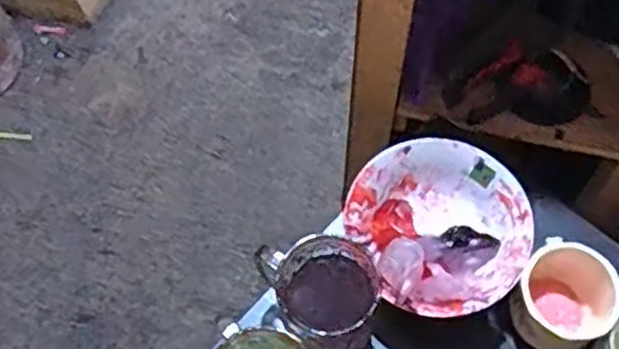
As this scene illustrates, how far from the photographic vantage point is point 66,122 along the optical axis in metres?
1.57

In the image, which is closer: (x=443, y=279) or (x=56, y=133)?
(x=443, y=279)

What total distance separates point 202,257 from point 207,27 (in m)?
0.54

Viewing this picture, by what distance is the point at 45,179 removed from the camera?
151.8 centimetres

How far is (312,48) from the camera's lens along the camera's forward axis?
1626 millimetres

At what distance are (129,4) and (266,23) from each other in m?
0.31

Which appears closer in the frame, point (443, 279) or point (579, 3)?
point (443, 279)

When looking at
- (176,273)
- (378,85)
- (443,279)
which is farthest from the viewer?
(176,273)

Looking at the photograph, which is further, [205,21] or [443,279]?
[205,21]

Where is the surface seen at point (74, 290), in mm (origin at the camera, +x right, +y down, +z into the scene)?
(-435, 215, 1394)

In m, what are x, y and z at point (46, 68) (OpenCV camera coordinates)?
(-0.567, -0.228, 1.632)

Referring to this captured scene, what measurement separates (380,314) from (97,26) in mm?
1251

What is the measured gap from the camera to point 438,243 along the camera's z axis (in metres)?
0.61

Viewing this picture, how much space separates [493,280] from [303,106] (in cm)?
99.9

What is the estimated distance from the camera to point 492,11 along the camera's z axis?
2.460 ft

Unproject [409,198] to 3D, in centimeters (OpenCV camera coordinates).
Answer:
(9.0, 2.2, 66.2)

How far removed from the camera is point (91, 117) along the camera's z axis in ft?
5.18

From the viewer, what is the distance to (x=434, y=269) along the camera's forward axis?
1.945ft

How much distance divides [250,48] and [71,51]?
15.33 inches

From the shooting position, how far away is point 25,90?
1598mm

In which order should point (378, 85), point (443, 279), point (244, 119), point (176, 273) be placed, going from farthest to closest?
point (244, 119), point (176, 273), point (378, 85), point (443, 279)

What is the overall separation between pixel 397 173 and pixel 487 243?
10.0 cm

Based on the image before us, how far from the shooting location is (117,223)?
1.46 meters
